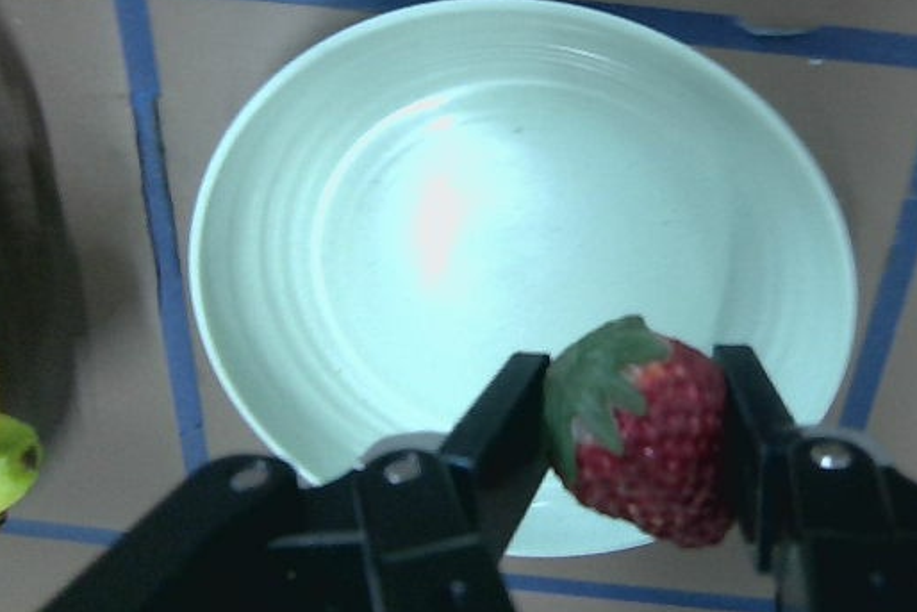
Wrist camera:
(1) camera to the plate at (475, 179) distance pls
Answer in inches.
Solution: 9.8 inches
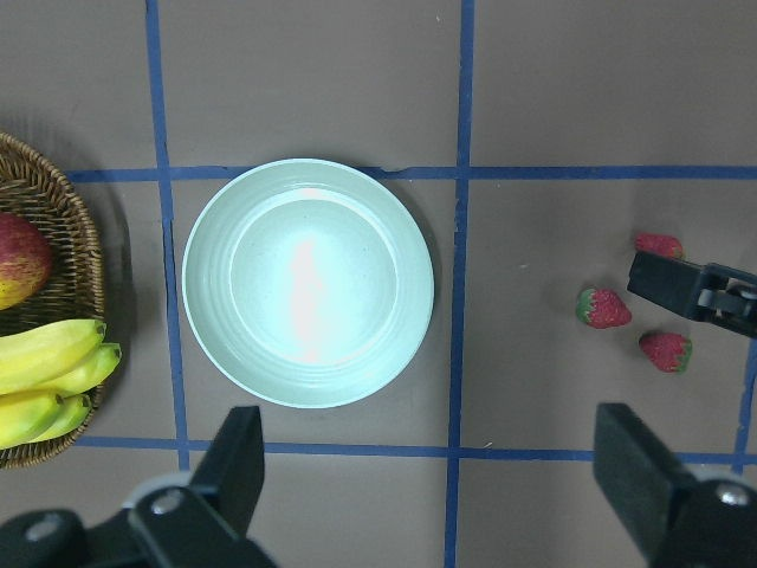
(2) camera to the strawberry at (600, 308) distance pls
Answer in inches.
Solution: 16.3 inches
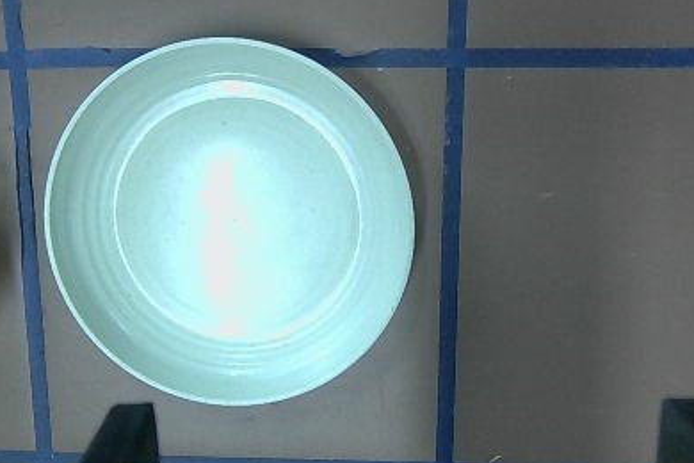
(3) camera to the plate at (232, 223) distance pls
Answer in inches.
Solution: 17.9 inches
